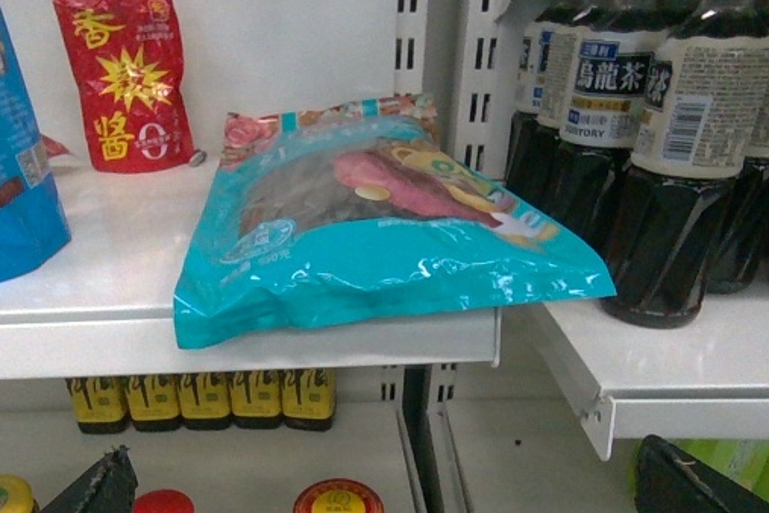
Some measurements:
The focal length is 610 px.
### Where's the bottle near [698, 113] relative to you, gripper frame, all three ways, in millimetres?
right: 202 mm / up: 8 mm / forward: 278 mm

